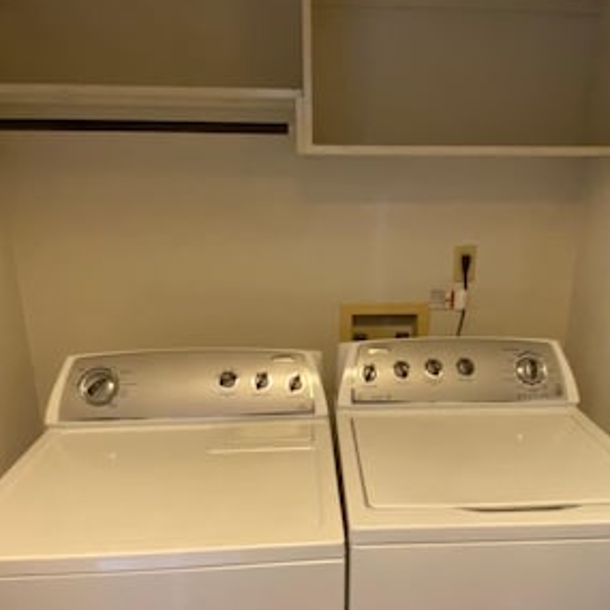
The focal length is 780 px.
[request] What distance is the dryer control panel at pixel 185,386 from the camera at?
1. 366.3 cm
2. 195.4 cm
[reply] 2
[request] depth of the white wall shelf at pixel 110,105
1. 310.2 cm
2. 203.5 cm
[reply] 2
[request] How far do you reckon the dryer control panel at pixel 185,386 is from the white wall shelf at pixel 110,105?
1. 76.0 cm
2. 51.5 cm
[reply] 1
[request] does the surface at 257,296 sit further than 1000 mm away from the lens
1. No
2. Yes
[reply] 2
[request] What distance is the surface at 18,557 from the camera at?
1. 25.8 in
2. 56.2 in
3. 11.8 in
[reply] 2
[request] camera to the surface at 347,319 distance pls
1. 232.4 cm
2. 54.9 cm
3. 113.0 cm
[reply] 1
